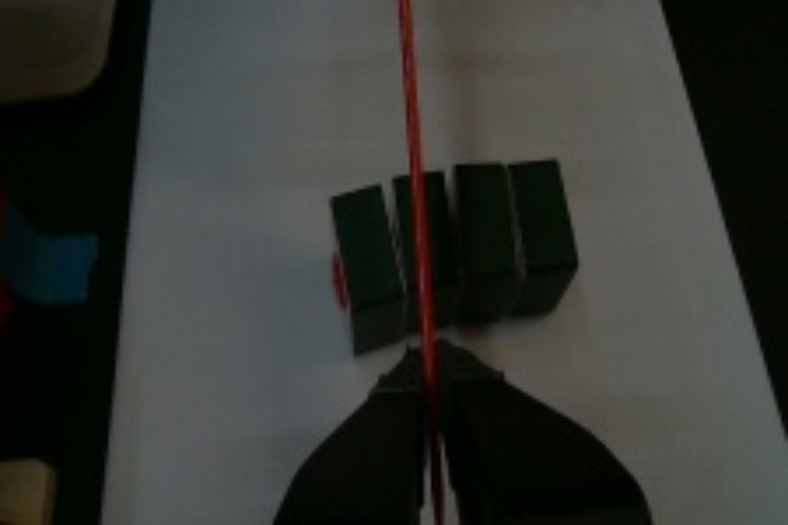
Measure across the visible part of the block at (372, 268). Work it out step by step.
True size ≈ 1.8 cm
Edges: (344, 273), (396, 264)
Apparent size = √((396 − 344)² + (273 − 264)²) = 53 px
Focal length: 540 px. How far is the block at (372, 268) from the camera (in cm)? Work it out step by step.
Distance from the camera = focal length × true size / apparent size = 540 × 1.8 / 53 = 18.3 cm
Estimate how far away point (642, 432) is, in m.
0.21
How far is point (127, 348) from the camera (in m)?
0.21
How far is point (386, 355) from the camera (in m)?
0.21
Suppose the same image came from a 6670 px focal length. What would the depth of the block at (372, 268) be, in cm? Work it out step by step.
Distance from the camera = focal length × true size / apparent size = 6670 × 1.8 / 53 = 226.5 cm
